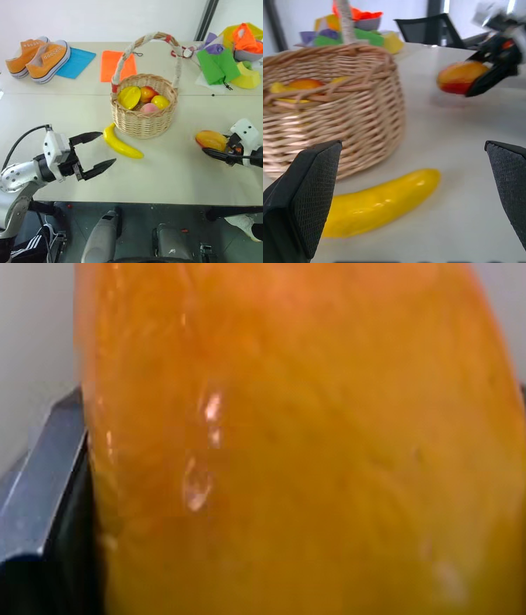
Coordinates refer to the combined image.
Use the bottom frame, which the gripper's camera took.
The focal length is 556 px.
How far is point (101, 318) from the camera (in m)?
0.063
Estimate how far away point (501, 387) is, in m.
0.064
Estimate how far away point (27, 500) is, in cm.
6.0
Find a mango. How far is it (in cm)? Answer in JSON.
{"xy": [309, 414], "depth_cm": 5.5}
